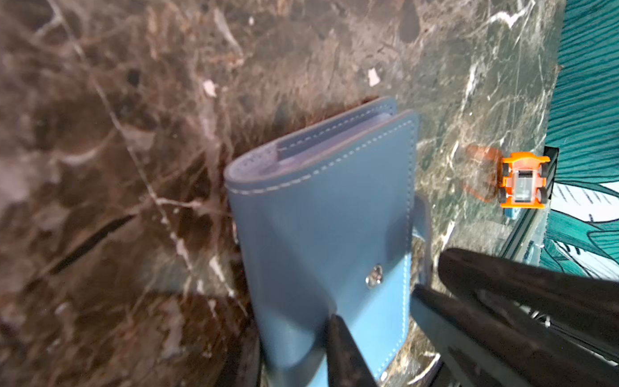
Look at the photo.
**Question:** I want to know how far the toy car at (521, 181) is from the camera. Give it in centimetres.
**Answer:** 25.0 centimetres

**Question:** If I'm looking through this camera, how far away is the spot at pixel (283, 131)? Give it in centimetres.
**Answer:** 8.8 centimetres

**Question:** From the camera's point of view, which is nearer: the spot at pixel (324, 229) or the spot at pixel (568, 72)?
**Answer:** the spot at pixel (324, 229)

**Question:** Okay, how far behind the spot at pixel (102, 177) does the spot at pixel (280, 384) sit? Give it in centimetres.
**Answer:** 3.6 centimetres

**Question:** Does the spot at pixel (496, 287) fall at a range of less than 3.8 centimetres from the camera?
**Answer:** no

